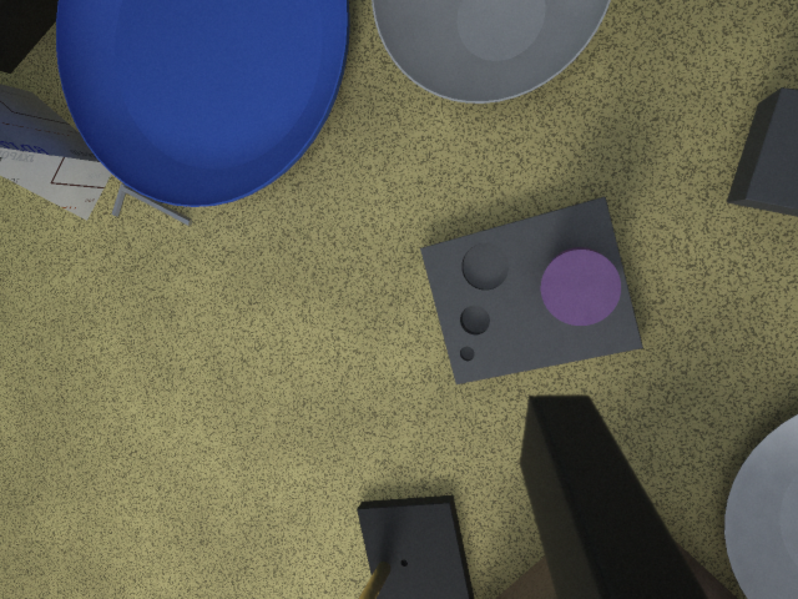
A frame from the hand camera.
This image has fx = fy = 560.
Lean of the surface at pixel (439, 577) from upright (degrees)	90
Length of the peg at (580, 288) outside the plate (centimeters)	5
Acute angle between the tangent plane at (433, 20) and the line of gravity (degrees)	41
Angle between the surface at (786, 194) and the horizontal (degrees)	0
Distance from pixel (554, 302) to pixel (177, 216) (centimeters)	28
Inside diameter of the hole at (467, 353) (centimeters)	1
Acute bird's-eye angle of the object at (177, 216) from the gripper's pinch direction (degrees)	24
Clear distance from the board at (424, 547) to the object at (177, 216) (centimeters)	24
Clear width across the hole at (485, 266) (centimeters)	3
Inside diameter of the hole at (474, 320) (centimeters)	2
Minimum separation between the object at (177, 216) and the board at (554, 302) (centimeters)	18
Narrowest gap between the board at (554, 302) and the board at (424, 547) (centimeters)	8
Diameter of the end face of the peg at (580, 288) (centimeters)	4
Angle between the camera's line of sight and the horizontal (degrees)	72
